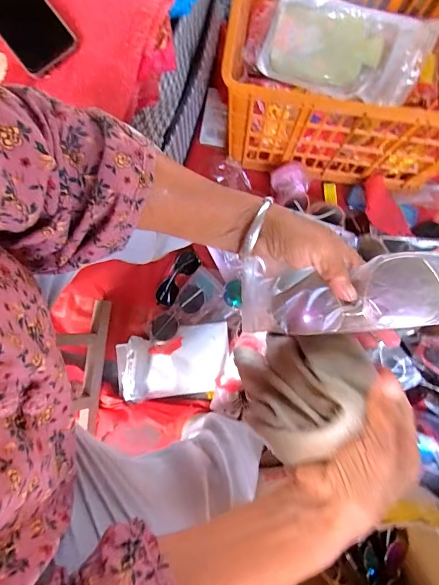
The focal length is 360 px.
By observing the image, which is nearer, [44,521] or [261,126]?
[44,521]

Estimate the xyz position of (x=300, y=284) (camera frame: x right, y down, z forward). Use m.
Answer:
(0.069, -0.008, 0.306)

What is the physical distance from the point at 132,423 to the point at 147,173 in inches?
23.48

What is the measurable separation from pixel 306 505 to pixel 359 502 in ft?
0.125

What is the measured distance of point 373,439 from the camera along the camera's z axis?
0.259m

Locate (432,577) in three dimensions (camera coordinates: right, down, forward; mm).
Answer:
(388, 516, 687)

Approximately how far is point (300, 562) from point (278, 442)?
0.082 m

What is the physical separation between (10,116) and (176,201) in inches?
5.03

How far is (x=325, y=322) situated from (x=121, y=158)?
8.20 inches

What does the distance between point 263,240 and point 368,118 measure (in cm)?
40.8

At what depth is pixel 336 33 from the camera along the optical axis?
30.12 inches

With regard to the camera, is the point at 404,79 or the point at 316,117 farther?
the point at 404,79

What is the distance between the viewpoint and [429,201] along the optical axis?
0.783 meters

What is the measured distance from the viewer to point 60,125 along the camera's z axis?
0.874ft

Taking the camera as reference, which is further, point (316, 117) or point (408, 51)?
point (408, 51)

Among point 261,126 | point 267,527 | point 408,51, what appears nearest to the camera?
point 267,527

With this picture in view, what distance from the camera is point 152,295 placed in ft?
2.538

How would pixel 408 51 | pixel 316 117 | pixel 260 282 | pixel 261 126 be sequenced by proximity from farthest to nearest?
pixel 408 51 > pixel 261 126 > pixel 316 117 > pixel 260 282

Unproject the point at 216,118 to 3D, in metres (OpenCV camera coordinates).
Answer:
(-0.008, -0.421, 0.841)

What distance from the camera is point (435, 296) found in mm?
279

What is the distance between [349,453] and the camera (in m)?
0.264

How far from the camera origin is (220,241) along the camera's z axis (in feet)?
1.041

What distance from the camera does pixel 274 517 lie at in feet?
0.889
